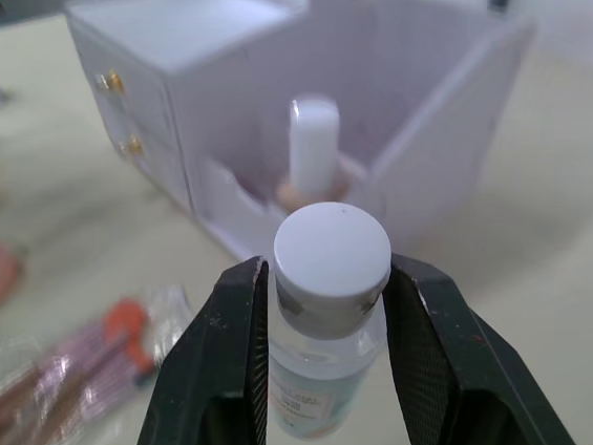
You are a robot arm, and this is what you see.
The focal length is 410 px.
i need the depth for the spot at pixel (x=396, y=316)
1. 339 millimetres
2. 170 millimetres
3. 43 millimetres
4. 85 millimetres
4.
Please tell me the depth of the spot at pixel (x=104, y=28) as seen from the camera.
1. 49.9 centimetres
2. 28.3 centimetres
2.
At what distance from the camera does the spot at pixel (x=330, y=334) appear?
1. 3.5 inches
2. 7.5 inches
1.
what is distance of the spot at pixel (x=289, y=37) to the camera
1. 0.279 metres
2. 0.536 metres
1.
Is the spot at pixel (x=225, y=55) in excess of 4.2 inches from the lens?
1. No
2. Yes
2.
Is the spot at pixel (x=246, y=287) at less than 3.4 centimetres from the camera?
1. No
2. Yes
1.
